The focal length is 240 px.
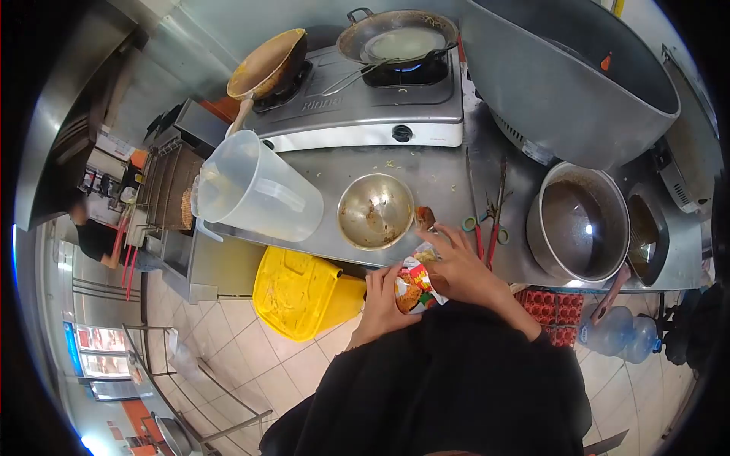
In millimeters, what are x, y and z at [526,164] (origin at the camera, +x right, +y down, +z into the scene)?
(357, -152, 446)

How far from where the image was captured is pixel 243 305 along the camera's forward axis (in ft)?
5.13

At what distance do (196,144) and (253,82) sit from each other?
340mm

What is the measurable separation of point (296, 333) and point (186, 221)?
635 mm

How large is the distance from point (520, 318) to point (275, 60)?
3.066ft

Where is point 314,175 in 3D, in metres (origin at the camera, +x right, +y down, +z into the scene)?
(-0.165, -0.150, 0.632)

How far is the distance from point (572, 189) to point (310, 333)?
3.167 ft

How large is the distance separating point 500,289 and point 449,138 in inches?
13.68

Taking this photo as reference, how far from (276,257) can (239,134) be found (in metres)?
0.67

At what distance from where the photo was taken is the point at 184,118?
556 mm

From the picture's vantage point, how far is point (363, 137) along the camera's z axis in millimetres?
536

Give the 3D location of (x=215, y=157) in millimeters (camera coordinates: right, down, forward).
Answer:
(-349, -159, 414)

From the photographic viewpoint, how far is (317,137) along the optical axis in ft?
1.87

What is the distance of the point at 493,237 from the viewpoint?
1.456 ft

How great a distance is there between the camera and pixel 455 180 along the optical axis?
0.51 metres

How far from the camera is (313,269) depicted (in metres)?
0.89

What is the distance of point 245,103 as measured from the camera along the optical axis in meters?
0.49

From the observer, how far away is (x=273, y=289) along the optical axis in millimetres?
962
